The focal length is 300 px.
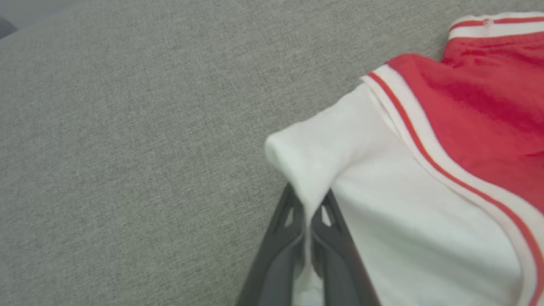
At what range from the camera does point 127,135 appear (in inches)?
7.13

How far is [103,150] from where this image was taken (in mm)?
180

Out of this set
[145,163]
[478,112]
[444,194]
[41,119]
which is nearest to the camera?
[444,194]

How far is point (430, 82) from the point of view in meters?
0.153

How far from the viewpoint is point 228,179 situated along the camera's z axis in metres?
0.161

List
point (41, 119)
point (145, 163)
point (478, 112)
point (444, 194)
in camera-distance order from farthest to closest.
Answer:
point (41, 119)
point (145, 163)
point (478, 112)
point (444, 194)

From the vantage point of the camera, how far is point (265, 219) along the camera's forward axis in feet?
0.496

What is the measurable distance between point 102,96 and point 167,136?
0.183 feet

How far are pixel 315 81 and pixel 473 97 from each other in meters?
0.085

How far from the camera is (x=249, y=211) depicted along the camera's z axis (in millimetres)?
154

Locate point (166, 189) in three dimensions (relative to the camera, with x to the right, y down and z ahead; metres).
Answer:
(-0.057, 0.020, 0.165)

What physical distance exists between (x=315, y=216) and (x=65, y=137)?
17.3 centimetres

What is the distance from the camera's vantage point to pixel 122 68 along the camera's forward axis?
7.93 inches

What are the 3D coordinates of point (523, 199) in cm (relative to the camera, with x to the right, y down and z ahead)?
(11.1, 2.0, 12.0)

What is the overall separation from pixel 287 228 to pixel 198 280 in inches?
3.41

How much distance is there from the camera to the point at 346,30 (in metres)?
0.186

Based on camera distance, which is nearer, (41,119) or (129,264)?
(129,264)

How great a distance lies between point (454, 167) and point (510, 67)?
7.2cm

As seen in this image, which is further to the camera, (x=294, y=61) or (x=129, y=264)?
(x=294, y=61)

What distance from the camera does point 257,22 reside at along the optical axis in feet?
0.653

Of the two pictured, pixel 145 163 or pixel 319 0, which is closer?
pixel 145 163

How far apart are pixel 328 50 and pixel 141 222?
0.145m

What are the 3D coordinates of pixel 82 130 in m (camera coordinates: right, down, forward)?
(-0.114, -0.013, 0.188)
